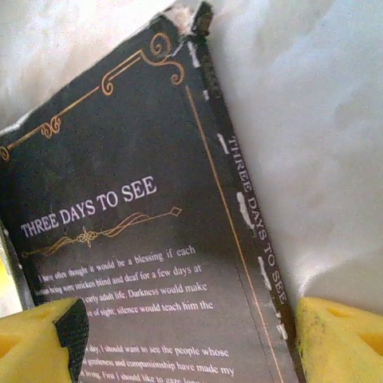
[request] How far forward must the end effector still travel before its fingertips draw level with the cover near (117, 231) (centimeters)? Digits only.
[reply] 3.1
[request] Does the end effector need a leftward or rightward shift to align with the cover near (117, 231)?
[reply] left
